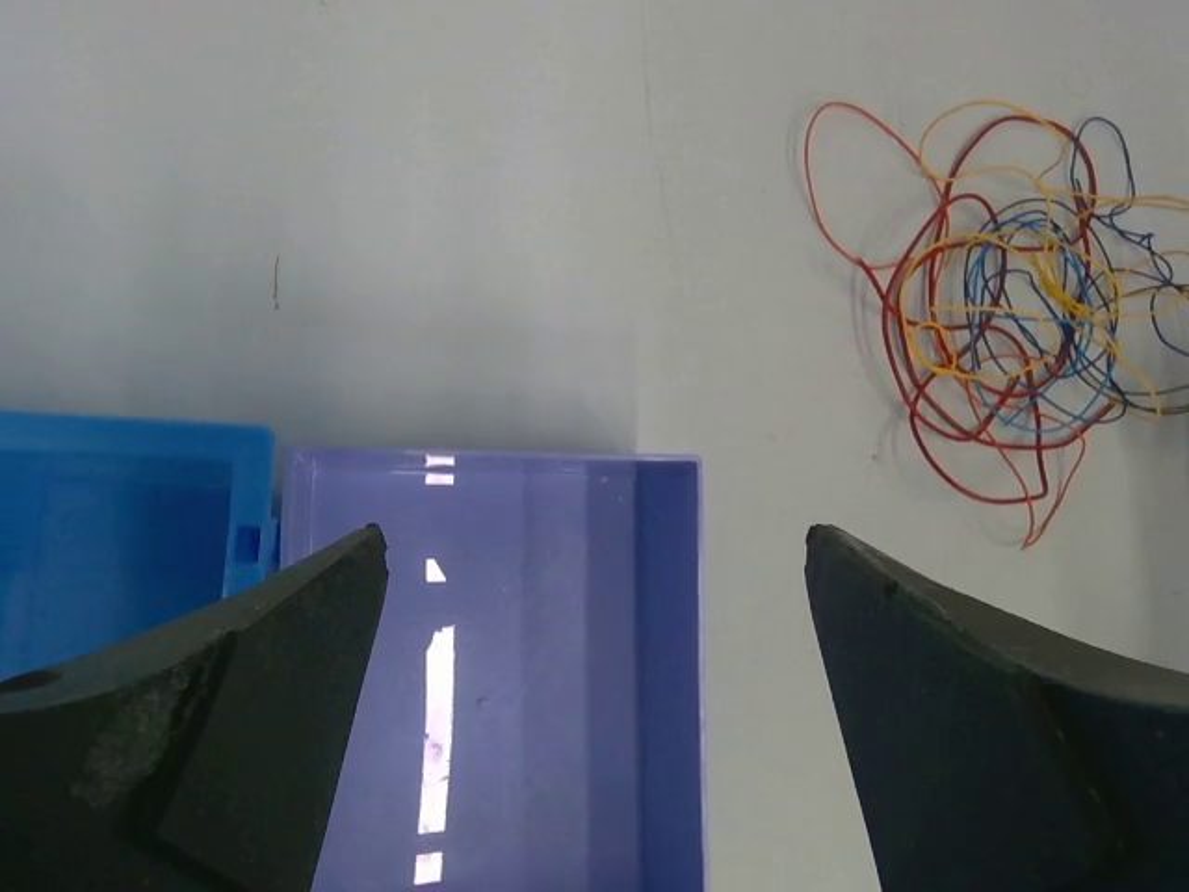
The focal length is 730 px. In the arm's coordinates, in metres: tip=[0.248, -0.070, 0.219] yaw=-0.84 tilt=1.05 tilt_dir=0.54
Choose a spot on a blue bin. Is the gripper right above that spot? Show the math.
Blue bin: at (134, 521)
Spot straight below the gripper: (462, 547)
Error right in the picture ~ -0.137 m
Error up in the picture ~ 0.011 m
Picture right, in the arm's axes = (cos(yaw), sin(yaw)) = (cos(-0.84), sin(-0.84)) = (0.667, -0.745)
Picture up, in the arm's axes = (-sin(yaw), cos(yaw)) = (0.745, 0.667)
Move = error right * picture right + error up * picture up = -0.137 * (0.667, -0.745) + 0.011 * (0.745, 0.667) = (-0.083, 0.109) m
New position = tip + move = (0.248, -0.070) + (-0.083, 0.109) = (0.165, 0.039) m
Length of the move = sqrt((-0.083)**2 + 0.109**2) = 0.137 m
Lined up (within 0.02 m)? 0.137 >= 0.02, so no
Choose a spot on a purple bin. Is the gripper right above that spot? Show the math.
Purple bin: at (526, 747)
Spot straight below the gripper: (462, 547)
Error right in the picture ~ 0.032 m
Error up in the picture ~ -0.095 m
Picture right, in the arm's axes = (cos(yaw), sin(yaw)) = (cos(-0.84), sin(-0.84)) = (0.667, -0.745)
Picture up, in the arm's axes = (-sin(yaw), cos(yaw)) = (0.745, 0.667)
Move = error right * picture right + error up * picture up = 0.032 * (0.667, -0.745) + (-0.095) * (0.745, 0.667) = (-0.049, -0.087) m
New position = tip + move = (0.248, -0.070) + (-0.049, -0.087) = (0.199, -0.157) m
Length of the move = sqrt((-0.049)**2 + (-0.087)**2) = 0.100 m
Lined up (within 0.02 m)? 0.100 >= 0.02, so no
